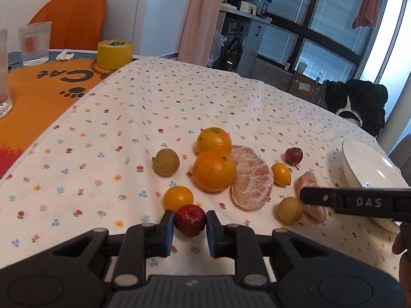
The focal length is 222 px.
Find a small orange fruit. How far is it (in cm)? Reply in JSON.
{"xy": [179, 198], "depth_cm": 17.8}
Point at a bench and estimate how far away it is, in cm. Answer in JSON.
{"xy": [140, 108], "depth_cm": 27.9}
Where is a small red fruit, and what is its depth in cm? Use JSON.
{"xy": [190, 220], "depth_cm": 14.3}
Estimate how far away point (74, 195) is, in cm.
17.6
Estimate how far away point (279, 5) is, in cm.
208.4
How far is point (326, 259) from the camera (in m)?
0.063
